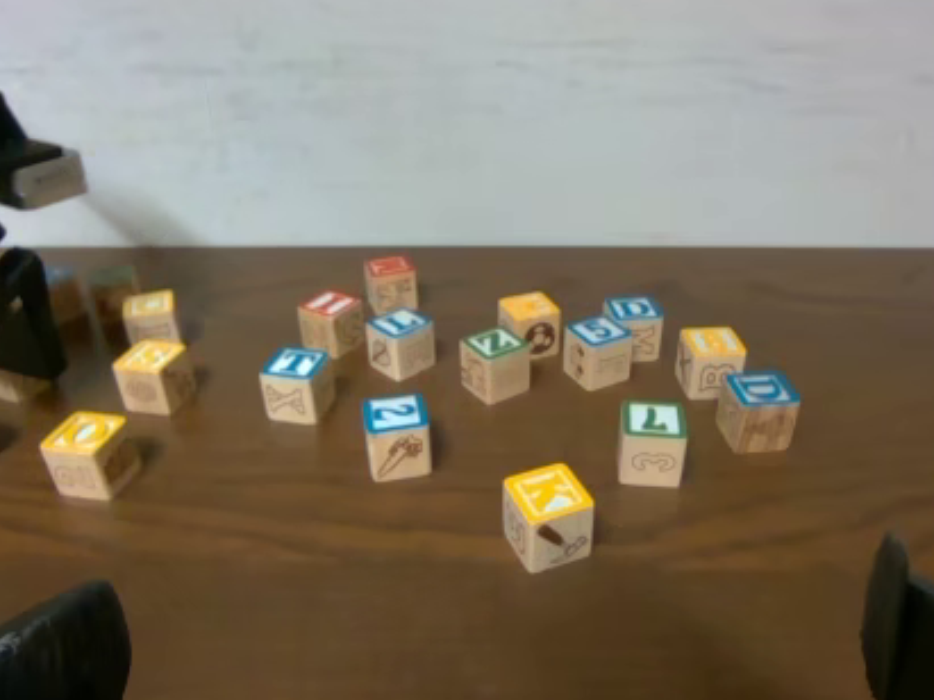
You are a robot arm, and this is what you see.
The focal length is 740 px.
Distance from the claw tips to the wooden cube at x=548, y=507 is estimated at 21.1 cm.
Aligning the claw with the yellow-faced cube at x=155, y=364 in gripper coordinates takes 18.5 cm left and 8.8 cm down.
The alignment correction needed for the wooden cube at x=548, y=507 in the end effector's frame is 2.3 cm right and 10.2 cm down.
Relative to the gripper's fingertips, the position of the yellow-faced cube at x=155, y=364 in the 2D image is higher.
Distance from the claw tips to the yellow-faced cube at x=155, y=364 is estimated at 36.1 cm.
